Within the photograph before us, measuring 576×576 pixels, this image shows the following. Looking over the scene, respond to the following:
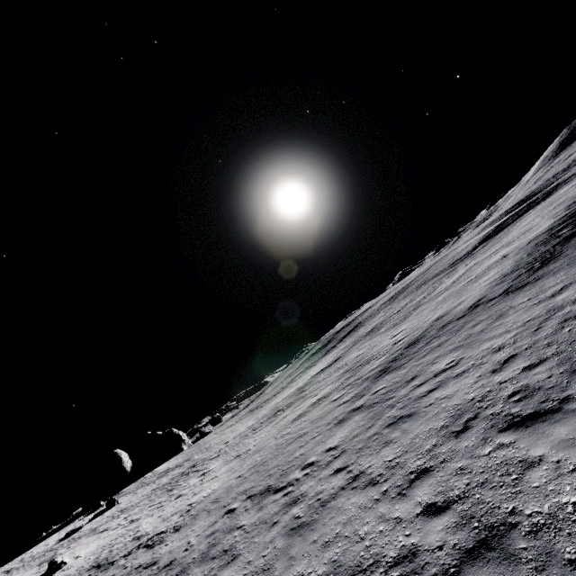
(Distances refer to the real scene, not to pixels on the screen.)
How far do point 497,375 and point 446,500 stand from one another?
3867 millimetres

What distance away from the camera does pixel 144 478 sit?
5109 cm

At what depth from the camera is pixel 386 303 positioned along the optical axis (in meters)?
54.0

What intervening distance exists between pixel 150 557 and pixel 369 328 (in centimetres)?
3451

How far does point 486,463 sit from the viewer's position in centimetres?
504

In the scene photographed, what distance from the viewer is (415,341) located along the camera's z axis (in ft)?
54.5

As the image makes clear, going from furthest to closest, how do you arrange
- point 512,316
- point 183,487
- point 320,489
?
point 183,487 → point 512,316 → point 320,489

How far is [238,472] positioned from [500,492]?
51.4 ft

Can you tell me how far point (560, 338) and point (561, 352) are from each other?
678 mm

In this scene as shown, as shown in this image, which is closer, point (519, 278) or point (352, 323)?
point (519, 278)

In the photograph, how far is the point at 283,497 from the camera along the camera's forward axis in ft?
31.2

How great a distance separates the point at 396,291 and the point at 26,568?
208 ft

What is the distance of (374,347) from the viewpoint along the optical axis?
24812 millimetres

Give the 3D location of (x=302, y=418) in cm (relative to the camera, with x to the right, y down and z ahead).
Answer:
(96, 850, 1870)

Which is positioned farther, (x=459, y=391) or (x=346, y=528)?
(x=459, y=391)

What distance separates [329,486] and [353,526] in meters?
2.26

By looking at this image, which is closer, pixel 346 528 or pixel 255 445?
pixel 346 528

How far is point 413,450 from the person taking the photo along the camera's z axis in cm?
692

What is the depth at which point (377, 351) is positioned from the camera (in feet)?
73.4

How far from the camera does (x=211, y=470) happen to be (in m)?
23.4

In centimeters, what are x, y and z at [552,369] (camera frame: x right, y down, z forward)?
(562, 173, 612)

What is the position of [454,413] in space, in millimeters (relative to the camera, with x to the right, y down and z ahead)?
(4135, 3109, 7133)

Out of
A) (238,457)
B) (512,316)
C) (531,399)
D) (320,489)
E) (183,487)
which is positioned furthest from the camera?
(183,487)
